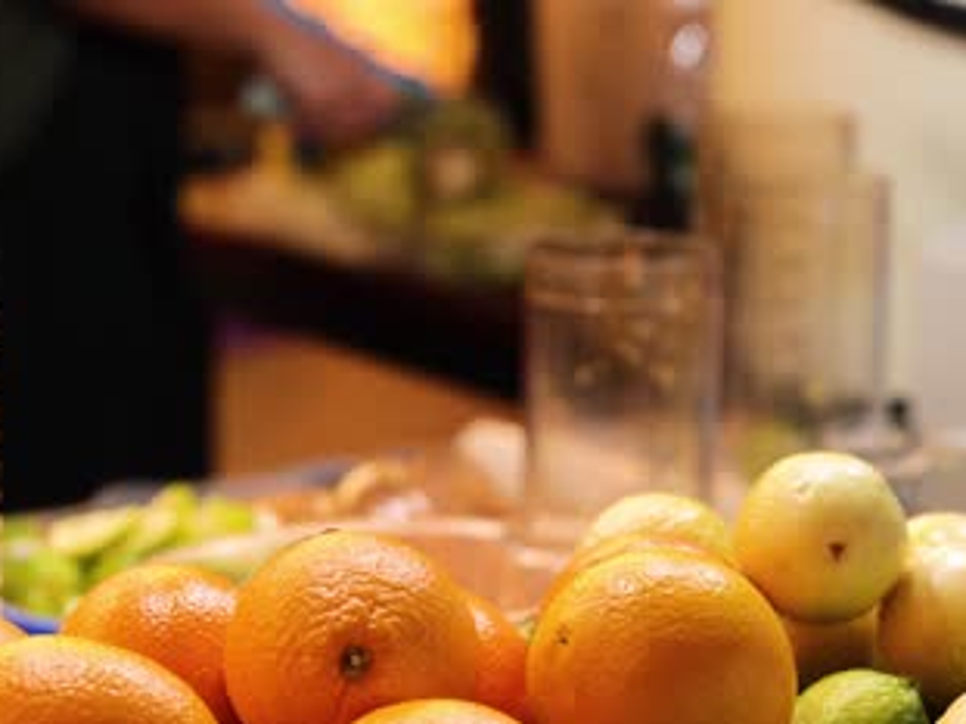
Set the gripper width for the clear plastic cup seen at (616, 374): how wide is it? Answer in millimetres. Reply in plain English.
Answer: To grasp the clear plastic cup seen at (616, 374), the gripper must open about 89 mm.
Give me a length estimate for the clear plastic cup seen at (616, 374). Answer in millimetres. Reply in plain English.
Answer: The span of the clear plastic cup seen at (616, 374) along its longest direction is 147 mm.
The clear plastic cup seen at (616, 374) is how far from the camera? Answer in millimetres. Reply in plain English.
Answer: From the viewpoint of this photo, the clear plastic cup seen at (616, 374) is 1596 mm away.
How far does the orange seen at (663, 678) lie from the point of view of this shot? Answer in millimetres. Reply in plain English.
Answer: From where the picture was taken, the orange seen at (663, 678) is about 1014 mm away.
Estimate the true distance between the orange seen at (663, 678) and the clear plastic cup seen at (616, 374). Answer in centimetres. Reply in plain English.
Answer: A straight line from the orange seen at (663, 678) to the clear plastic cup seen at (616, 374) would be 59.0 cm long.
